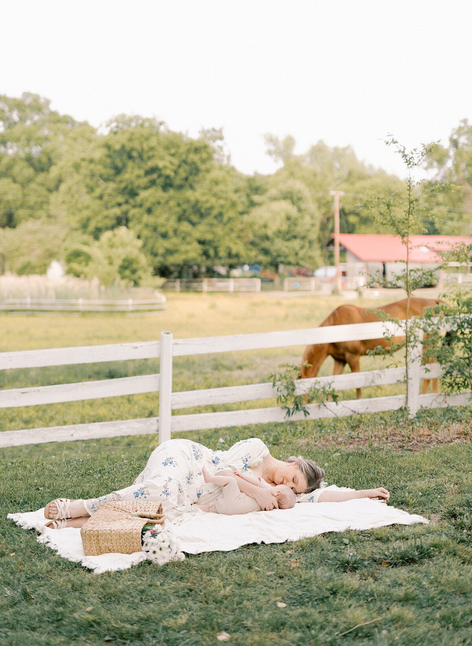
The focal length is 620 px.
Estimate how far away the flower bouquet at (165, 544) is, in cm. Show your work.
Edge pixels: (141, 549), (179, 549)
True size ≈ 19.5 cm
Apparent size = 179 − 141 = 38 px
Depth = focal length × true size ÷ apparent size = 620 × 19.5 ÷ 38 = 318.2 cm
